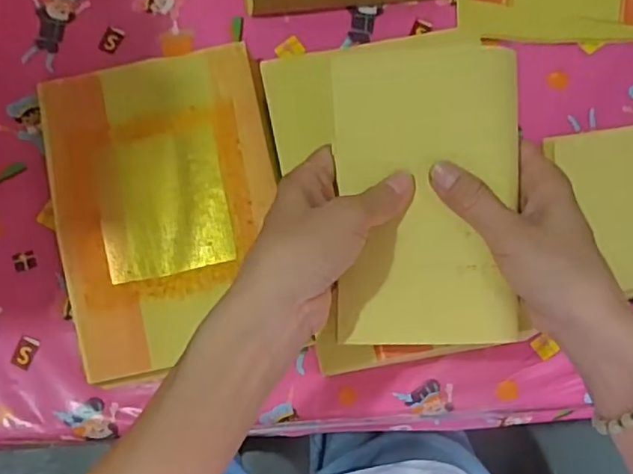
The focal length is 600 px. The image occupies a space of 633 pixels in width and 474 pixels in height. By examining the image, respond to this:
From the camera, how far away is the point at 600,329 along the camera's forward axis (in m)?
0.298

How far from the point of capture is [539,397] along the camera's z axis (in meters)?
0.439

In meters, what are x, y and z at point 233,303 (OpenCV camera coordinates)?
(-0.038, 0.034, 0.283)

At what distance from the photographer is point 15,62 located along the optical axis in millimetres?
520

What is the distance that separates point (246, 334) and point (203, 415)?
4.3 cm

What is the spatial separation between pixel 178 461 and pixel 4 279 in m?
0.260

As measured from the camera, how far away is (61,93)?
488mm

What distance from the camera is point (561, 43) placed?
51.8 cm

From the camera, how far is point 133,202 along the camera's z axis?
45.7cm

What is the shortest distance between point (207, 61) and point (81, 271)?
186 millimetres

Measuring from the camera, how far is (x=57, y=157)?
46.8 cm

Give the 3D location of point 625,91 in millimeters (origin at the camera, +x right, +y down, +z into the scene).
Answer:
(259, -115, 508)

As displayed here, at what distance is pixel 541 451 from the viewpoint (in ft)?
3.235

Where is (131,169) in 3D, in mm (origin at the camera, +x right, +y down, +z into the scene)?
(-134, -43, 466)

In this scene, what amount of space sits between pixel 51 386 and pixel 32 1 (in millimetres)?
310

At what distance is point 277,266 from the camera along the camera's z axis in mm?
290

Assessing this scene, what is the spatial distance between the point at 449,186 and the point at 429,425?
23.5 cm

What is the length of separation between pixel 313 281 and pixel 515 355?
0.220 m
